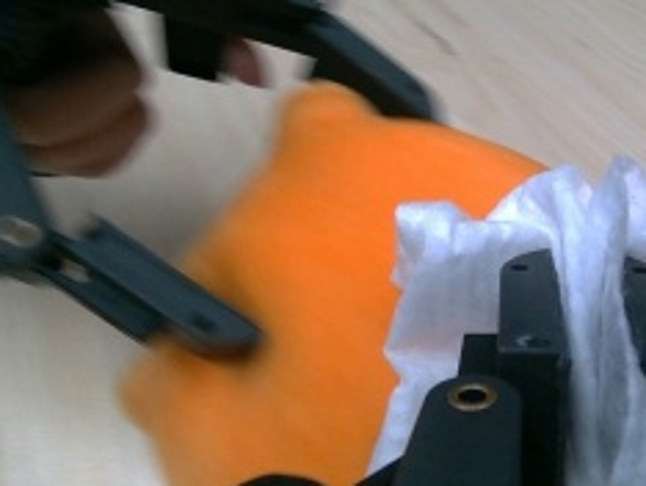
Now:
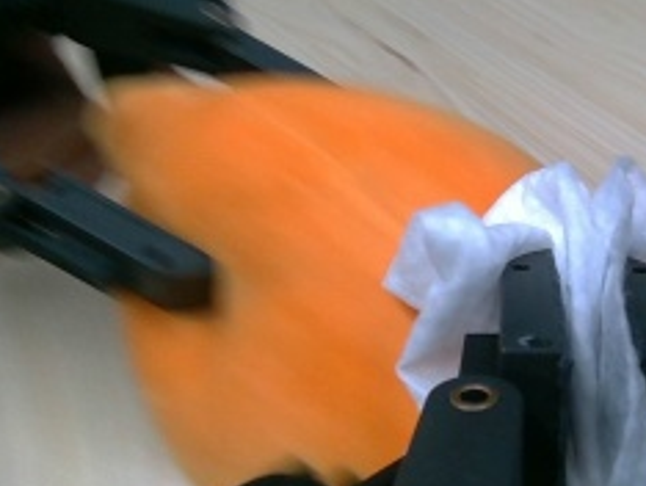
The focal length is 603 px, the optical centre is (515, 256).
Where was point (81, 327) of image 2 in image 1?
hidden
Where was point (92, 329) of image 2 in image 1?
hidden
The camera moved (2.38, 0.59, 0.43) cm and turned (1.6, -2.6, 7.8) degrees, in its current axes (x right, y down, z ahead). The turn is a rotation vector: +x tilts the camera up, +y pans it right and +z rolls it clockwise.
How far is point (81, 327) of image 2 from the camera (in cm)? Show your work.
In image 1: hidden, so can't triangulate
Depth ≈ 23.6 cm
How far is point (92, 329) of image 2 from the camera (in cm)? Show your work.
In image 1: hidden, so can't triangulate
Depth ≈ 23.4 cm
